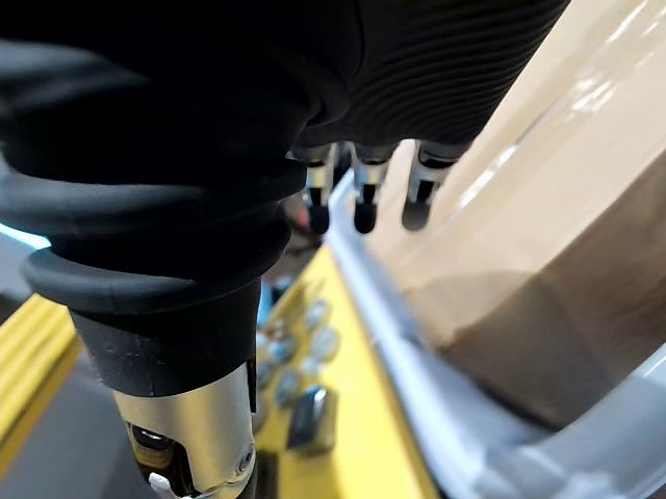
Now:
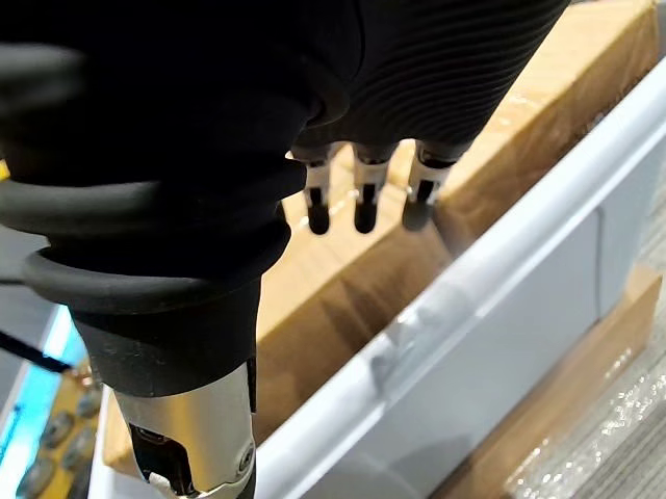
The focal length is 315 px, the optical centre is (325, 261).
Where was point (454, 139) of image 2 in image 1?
on the gripper
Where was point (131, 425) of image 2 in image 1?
on the gripper
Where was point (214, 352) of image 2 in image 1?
on the gripper
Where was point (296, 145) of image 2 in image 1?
on the gripper
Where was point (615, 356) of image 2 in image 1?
out of view
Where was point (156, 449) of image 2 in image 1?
on the gripper
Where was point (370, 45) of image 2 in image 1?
on the gripper
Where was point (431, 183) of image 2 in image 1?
on the gripper
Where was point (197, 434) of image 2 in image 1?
on the gripper
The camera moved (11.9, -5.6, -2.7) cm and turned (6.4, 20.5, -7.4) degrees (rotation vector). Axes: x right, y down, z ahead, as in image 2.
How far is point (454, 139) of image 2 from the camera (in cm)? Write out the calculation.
Same point in image 1: it moves with the camera, so can't triangulate
Estimated depth ≈ 9.7 cm
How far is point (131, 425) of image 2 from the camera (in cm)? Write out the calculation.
Same point in image 1: it moves with the camera, so can't triangulate
Estimated depth ≈ 7.1 cm
